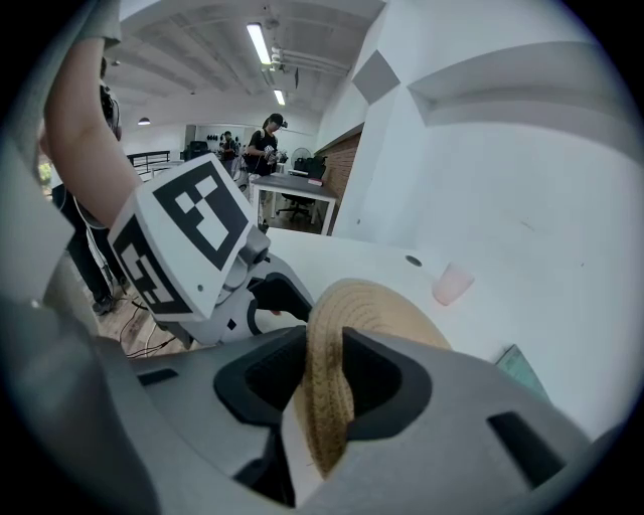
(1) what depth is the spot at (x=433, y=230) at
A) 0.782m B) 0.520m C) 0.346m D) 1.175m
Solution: B) 0.520m
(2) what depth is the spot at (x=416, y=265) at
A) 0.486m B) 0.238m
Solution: A) 0.486m
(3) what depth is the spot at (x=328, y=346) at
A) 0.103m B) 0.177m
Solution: A) 0.103m
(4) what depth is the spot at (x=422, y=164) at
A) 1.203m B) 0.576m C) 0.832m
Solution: B) 0.576m
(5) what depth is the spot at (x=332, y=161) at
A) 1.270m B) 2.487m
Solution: B) 2.487m
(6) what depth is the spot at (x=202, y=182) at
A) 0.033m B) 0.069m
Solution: B) 0.069m
